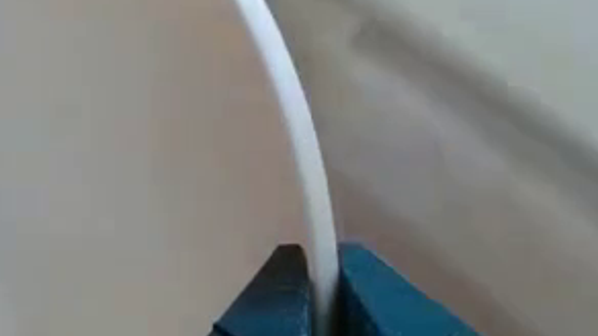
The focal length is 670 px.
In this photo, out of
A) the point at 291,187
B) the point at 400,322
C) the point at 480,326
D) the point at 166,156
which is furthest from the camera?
the point at 480,326

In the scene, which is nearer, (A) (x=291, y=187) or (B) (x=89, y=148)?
(A) (x=291, y=187)

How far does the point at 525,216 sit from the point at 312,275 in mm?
271

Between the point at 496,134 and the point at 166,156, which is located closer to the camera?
the point at 166,156

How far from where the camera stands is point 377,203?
360 mm

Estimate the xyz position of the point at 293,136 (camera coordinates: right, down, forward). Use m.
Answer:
(-0.001, -0.005, 0.100)

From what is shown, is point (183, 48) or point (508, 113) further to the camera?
point (508, 113)

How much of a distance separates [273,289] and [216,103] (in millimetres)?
43

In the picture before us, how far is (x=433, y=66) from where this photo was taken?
0.373 metres

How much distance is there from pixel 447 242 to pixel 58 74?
25.4 cm

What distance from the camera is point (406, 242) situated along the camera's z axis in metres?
0.351

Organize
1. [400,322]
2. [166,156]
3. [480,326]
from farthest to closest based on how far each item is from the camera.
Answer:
1. [480,326]
2. [166,156]
3. [400,322]

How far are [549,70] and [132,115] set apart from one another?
0.284 metres

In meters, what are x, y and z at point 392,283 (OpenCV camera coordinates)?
(0.012, 0.015, 0.088)

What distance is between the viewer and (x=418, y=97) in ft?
1.213

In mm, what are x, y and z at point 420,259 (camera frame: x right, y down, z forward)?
(62, 47, 347)

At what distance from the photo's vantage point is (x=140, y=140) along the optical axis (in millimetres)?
127

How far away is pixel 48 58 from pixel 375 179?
0.823ft

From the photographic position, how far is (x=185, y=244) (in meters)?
0.125

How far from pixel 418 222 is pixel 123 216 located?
0.242m

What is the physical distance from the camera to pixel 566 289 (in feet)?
1.074

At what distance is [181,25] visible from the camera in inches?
4.67

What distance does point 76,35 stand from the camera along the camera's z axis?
0.422ft
